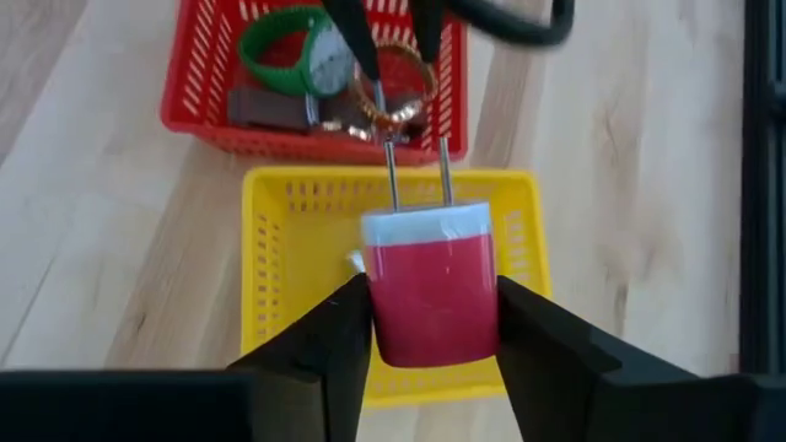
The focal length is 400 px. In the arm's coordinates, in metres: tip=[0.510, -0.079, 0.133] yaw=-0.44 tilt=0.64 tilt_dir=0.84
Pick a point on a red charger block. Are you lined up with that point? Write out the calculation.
Red charger block: at (432, 289)
Going straight down, the gripper lands at: (431, 290)
Error right in the picture ≈ -0.007 m
Error up in the picture ≈ -0.001 m
Picture right, in the arm's axes = (cos(yaw), sin(yaw)) = (cos(-0.44), sin(-0.44)) = (0.905, -0.426)
Picture up, in the arm's axes = (-sin(yaw), cos(yaw)) = (0.426, 0.905)
Move = error right × picture right + error up × picture up = -0.007 × (0.905, -0.426) + (-0.001) × (0.426, 0.905) = (-0.007, 0.002) m
New position = tip + move = (0.510, -0.079) + (-0.007, 0.002) = (0.503, -0.077) m
Length of the move = √((-0.007)² + 0.002²) = 0.007 m
Lined up (within 0.02 m)? 0.007 < 0.02, so yes
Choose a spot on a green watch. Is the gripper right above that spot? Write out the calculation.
Green watch: at (289, 49)
Going straight down, the gripper lands at: (431, 290)
Error right in the picture ≈ -0.053 m
Error up in the picture ≈ 0.163 m
Picture right, in the arm's axes = (cos(yaw), sin(yaw)) = (cos(-0.44), sin(-0.44)) = (0.905, -0.426)
Picture up, in the arm's axes = (-sin(yaw), cos(yaw)) = (0.426, 0.905)
Move = error right × picture right + error up × picture up = -0.053 × (0.905, -0.426) + 0.163 × (0.426, 0.905) = (0.021, 0.170) m
New position = tip + move = (0.510, -0.079) + (0.021, 0.170) = (0.531, 0.091) m
Length of the move = √(0.021² + 0.170²) = 0.171 m
Lined up (within 0.02 m)? 0.171 ≥ 0.02, so no
